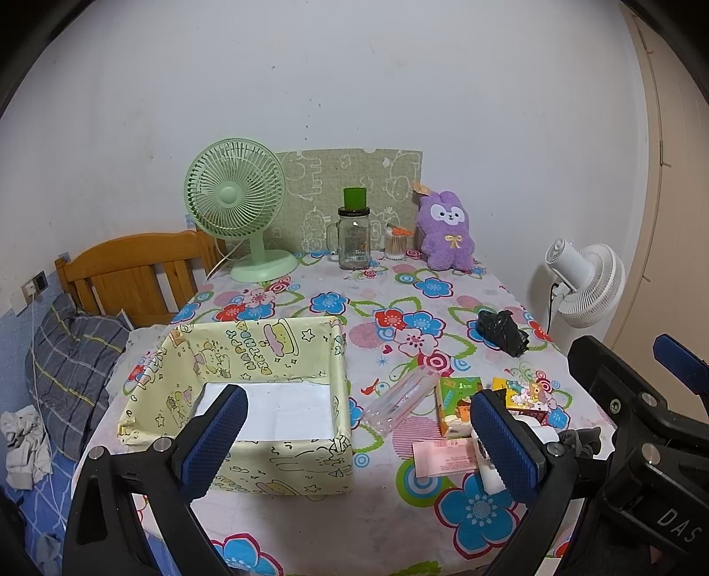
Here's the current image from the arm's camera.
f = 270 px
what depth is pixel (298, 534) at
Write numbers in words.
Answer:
One hundred seventy-two millimetres.
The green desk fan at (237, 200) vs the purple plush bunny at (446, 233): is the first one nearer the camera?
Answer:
Yes.
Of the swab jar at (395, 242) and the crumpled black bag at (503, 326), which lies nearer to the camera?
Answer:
The crumpled black bag.
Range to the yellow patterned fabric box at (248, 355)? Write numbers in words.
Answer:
Two hundred ninety-three millimetres.
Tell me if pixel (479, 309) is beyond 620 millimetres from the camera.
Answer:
No.
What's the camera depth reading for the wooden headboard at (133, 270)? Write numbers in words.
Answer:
Seven hundred four millimetres.
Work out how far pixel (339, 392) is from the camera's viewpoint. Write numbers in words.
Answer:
One hundred ninety-nine millimetres.
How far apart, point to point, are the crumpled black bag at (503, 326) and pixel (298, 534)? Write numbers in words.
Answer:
Three hundred eighty-two millimetres.
